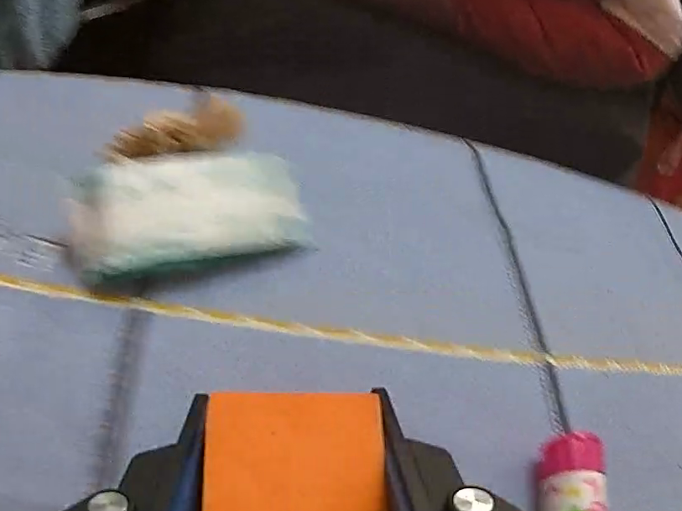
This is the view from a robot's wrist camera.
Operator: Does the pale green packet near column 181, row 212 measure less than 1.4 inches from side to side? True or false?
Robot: false
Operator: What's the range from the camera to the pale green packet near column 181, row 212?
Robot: The camera is 7.5 inches from the pale green packet near column 181, row 212.
